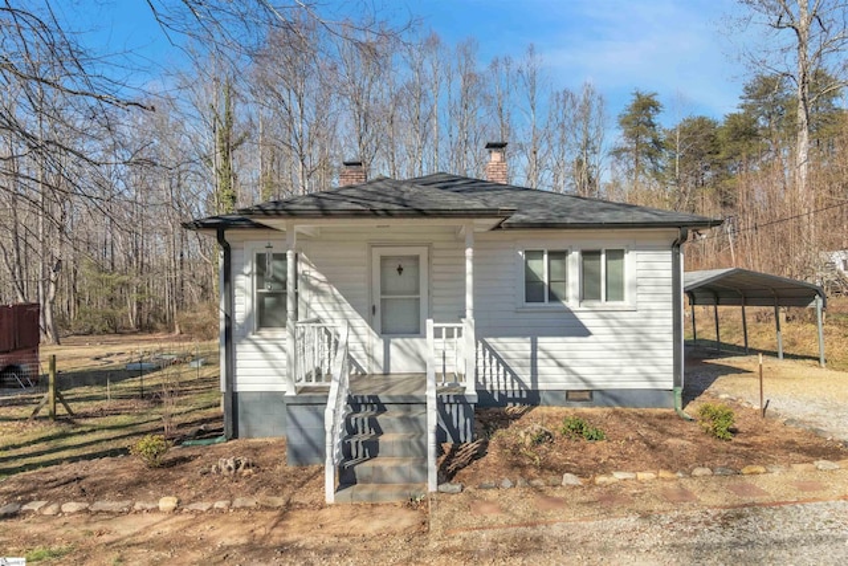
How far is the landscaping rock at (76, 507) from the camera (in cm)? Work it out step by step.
Opposite edges: (60, 507), (88, 507)
Actual span ≈ 26.8 cm
Span in the image = 88 − 60 = 28 px
Focal length ≈ 470 px
Distance = focal length × actual span / span in the image = 470 × 26.8 / 28 = 449.9 cm
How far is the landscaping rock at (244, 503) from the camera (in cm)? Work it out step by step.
Opposite edges: (232, 503), (257, 503)
Actual span ≈ 24.2 cm
Span in the image = 257 − 232 = 25 px
Distance = focal length × actual span / span in the image = 470 × 24.2 / 25 = 455.0 cm
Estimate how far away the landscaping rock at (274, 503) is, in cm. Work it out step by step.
Opposite edges: (258, 502), (286, 502)
Actual span ≈ 26.7 cm
Span in the image = 286 − 258 = 28 px
Distance = focal length × actual span / span in the image = 470 × 26.7 / 28 = 448.2 cm
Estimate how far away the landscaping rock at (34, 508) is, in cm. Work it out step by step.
Opposite edges: (21, 507), (47, 506)
Actual span ≈ 25.0 cm
Span in the image = √((47 − 21)² + (507 − 506)²) = 26 px
Distance = focal length × actual span / span in the image = 470 × 25.0 / 26 = 451.9 cm
